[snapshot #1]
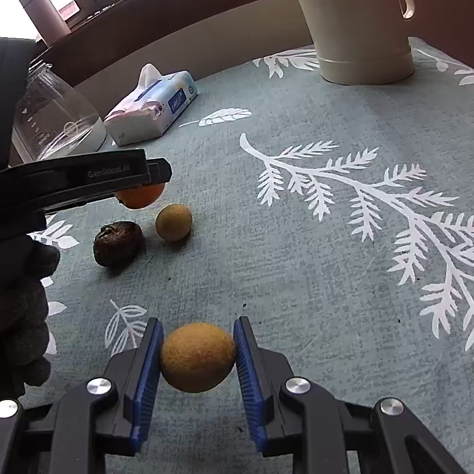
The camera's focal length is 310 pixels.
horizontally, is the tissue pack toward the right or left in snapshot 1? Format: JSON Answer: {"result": "left"}
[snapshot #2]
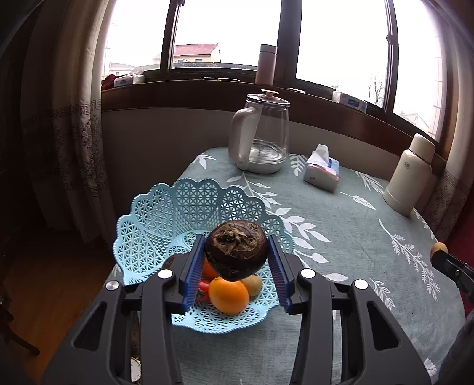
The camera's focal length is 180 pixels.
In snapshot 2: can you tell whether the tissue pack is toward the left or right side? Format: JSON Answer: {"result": "right"}
